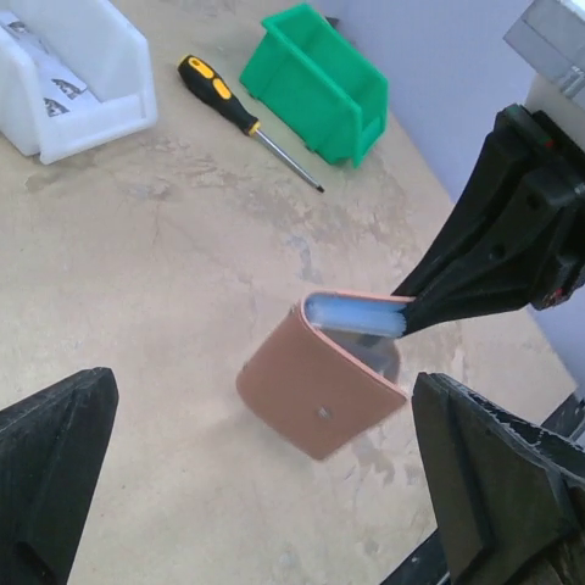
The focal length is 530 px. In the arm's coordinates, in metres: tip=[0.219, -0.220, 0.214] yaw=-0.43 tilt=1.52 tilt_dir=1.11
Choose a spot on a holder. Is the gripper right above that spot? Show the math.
Holder: pixel (315, 395)
Where the gripper would land: (79, 538)
Gap right in the picture ~ 0.083 m
Gap up in the picture ~ 0.061 m
Picture right, in the arm's axes = (cos(yaw), sin(yaw)) = (cos(-0.43), sin(-0.43)) = (0.909, -0.417)
Picture up, in the arm's axes = (-sin(yaw), cos(yaw)) = (0.417, 0.909)
Move = gap right * picture right + gap up * picture up = 0.083 * (0.909, -0.417) + 0.061 * (0.417, 0.909) = (0.101, 0.021) m
Target = tip + move = (0.219, -0.220) + (0.101, 0.021) = (0.320, -0.199) m
Length of the move = sqrt(0.101**2 + 0.021**2) = 0.103 m
Lined up (within 0.02 m)? 0.103 >= 0.02, so no
